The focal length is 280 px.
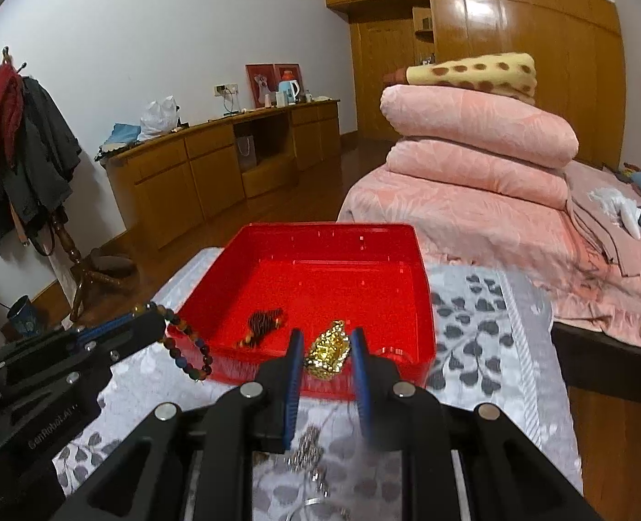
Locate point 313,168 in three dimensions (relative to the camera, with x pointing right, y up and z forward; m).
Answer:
(-0.071, 0.862, 2.544)

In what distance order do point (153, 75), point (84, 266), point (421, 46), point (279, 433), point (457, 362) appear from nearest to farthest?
point (279, 433) → point (457, 362) → point (84, 266) → point (153, 75) → point (421, 46)

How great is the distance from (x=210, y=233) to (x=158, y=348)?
1436mm

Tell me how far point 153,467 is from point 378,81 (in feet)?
13.437

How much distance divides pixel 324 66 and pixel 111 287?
317.8cm

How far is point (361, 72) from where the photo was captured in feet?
10.673

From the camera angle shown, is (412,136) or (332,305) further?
(412,136)

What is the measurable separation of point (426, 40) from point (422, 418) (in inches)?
148.34

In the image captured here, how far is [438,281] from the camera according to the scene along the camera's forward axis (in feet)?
1.184

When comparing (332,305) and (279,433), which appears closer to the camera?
(279,433)

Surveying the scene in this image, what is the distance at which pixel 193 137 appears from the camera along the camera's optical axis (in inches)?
56.36

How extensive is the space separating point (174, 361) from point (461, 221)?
0.672 meters

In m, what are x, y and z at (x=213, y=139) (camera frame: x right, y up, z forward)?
(-0.667, 0.757, 1.555)

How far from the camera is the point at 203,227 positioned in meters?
1.706

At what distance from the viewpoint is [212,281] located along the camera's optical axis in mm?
325

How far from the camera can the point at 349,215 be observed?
2.654ft

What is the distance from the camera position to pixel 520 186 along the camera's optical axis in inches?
26.23

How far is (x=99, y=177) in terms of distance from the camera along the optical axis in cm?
134.4

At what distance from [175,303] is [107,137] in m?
1.714

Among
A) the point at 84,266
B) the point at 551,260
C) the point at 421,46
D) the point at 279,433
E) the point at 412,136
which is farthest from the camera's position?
the point at 421,46

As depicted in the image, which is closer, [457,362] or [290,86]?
[457,362]

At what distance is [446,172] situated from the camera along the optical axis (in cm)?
77.7

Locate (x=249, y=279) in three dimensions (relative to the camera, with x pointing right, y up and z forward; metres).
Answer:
(-0.107, -0.028, 0.411)
